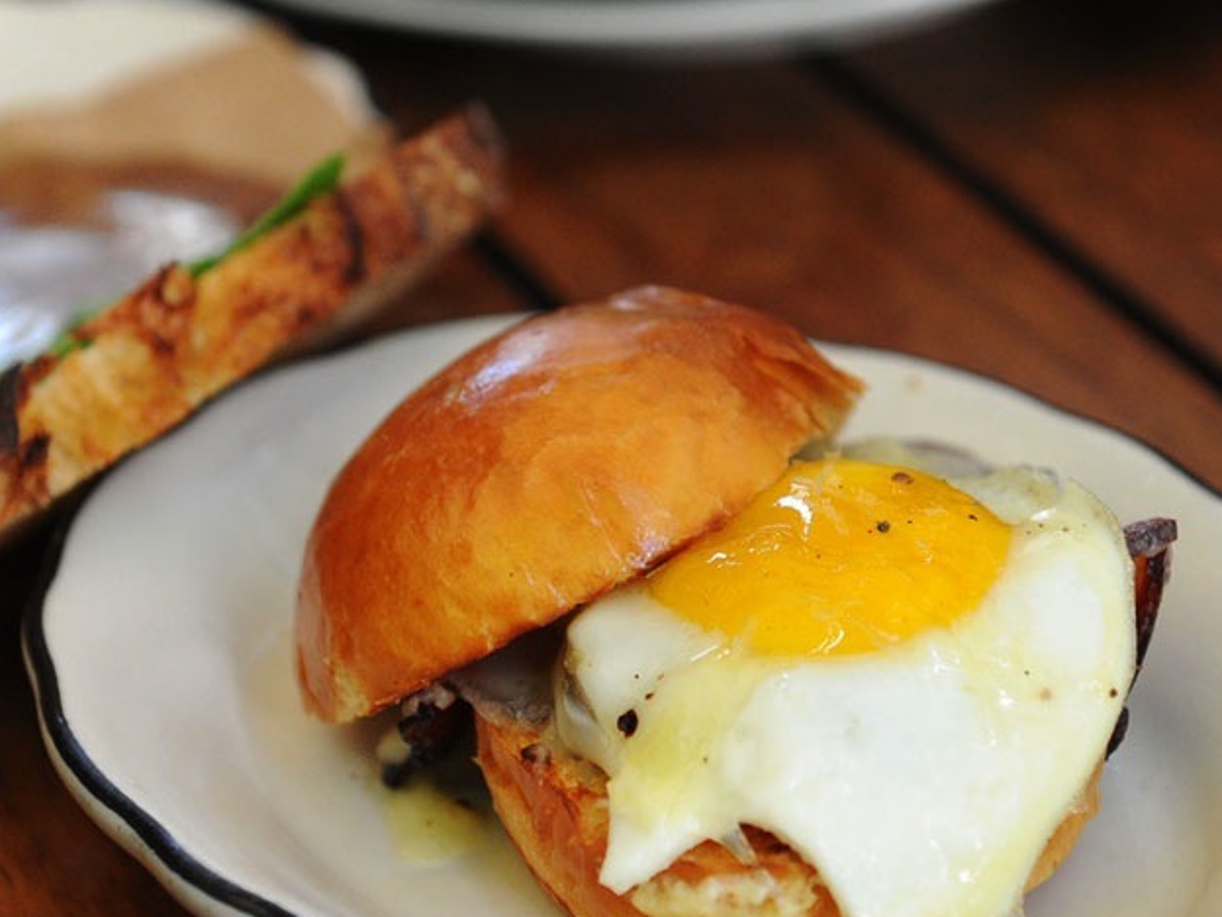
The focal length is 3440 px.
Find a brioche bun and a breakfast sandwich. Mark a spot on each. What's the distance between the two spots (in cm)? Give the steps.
Brioche bun: pixel (547, 482), depth ≈ 57.1 cm
Breakfast sandwich: pixel (731, 649), depth ≈ 55.6 cm
Gap across the image ≈ 4.1 cm
Depth gap = 57.1 − 55.6 = 1.5 cm
Distance = √(gap across the image² + depth gap²) = √(4.1² + 1.5²) = 4.4 cm
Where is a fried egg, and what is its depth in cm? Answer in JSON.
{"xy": [860, 702], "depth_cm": 54.3}
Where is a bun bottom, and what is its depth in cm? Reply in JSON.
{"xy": [700, 884], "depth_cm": 54.5}
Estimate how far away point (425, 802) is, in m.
0.61
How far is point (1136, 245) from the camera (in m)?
0.84
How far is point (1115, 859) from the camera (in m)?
0.58
